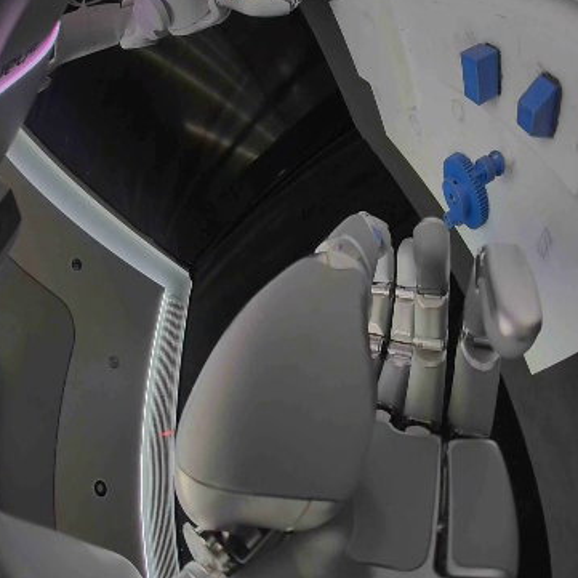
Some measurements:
**Point (457, 252) is it farther from camera than point (170, 301)? Write 1 for yes and 0 for no.**
0

**Which is the closer of the two, point (140, 333) or point (509, 228)?**
point (509, 228)

**Let me know the depth of point (143, 298). Use meters. Number only.**
1.29

**Figure out whether point (138, 322) or point (481, 239) is nearer the camera.**
point (481, 239)

**Measure the straight-line distance from point (143, 298) to point (457, 252). Use meters. Number only.**
1.62

